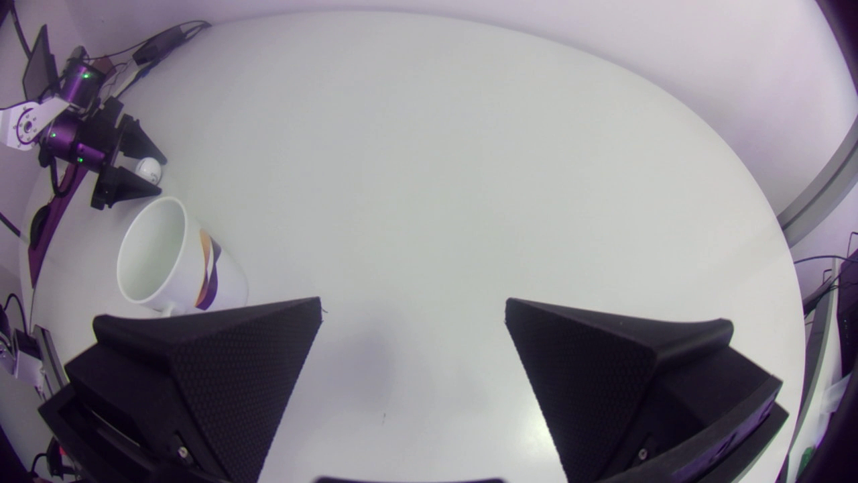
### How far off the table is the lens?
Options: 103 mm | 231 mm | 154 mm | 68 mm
231 mm

